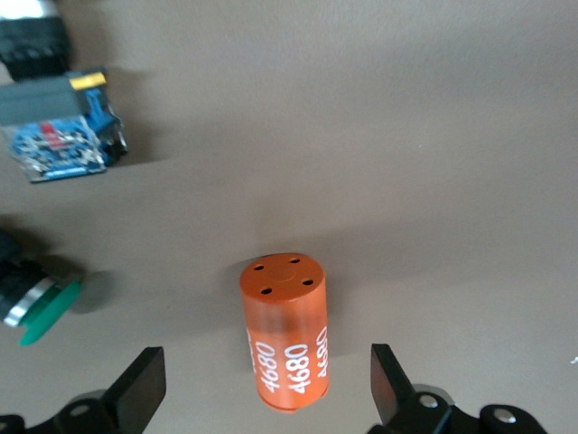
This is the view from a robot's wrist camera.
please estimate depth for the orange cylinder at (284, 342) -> 0.176 metres
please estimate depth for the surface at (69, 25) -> 0.149 metres
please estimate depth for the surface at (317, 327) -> 0.181 metres
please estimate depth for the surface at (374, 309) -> 0.224 metres
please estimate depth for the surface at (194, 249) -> 0.198 metres
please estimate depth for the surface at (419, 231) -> 0.202 metres
